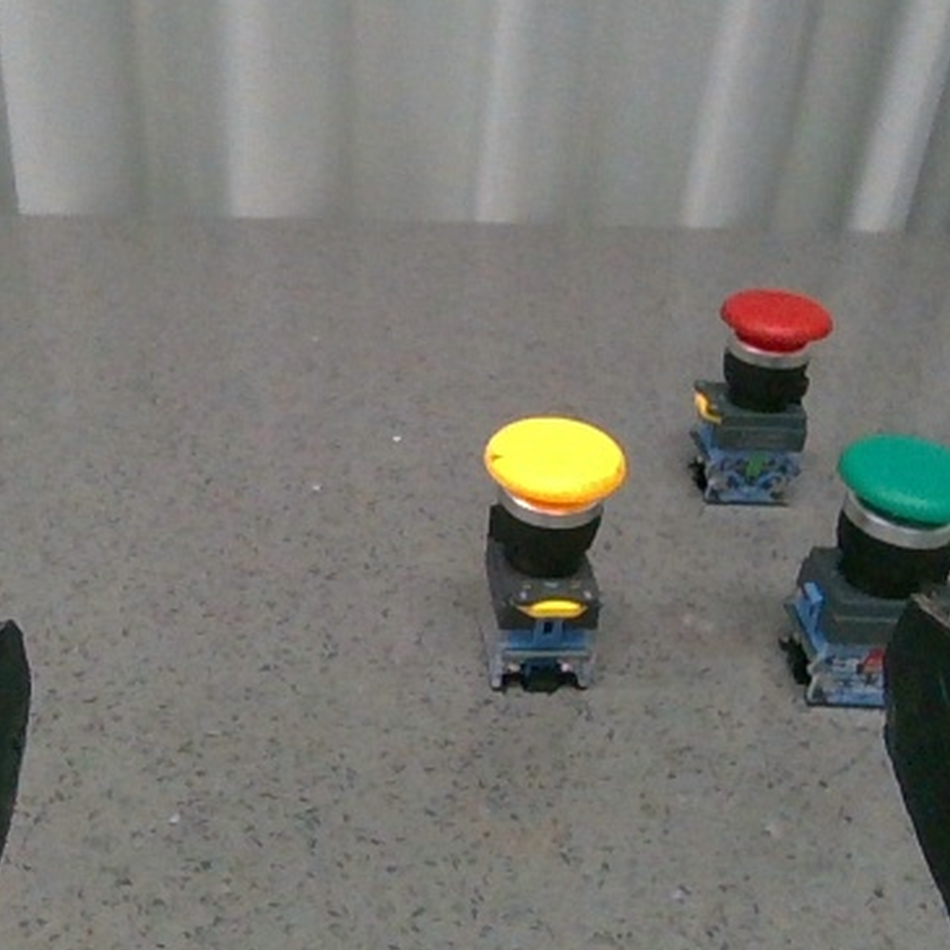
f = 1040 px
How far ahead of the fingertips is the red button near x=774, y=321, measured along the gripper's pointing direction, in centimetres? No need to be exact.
26 centimetres or so.
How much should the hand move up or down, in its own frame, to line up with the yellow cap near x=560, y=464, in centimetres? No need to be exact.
It's 8 centimetres down in the gripper's frame.
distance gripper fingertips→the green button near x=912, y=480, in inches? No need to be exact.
approx 9 inches
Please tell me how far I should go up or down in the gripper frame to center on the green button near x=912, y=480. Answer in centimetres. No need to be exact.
Shift 8 centimetres down.
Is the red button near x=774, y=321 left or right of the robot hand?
Looks like right.
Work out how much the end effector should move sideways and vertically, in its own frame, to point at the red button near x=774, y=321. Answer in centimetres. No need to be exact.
You'd move 14 centimetres right and 8 centimetres down.
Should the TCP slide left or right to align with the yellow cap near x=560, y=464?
Pretty sure it's right.
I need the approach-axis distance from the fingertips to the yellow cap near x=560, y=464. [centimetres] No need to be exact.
The yellow cap near x=560, y=464 is 16 centimetres ahead.
